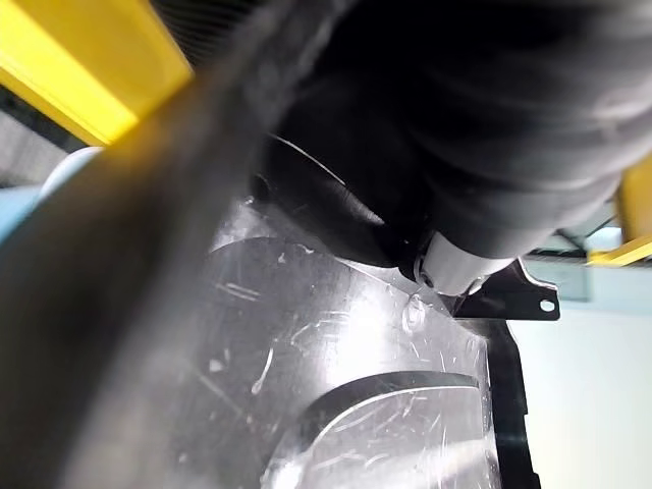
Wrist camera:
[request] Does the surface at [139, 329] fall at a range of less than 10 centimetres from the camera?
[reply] yes
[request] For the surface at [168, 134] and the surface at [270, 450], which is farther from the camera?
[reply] the surface at [270, 450]
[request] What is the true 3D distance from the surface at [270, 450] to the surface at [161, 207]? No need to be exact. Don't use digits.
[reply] nine centimetres
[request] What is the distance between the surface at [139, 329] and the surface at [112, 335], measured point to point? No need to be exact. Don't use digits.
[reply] one centimetre
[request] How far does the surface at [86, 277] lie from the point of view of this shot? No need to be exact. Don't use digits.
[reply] seven centimetres
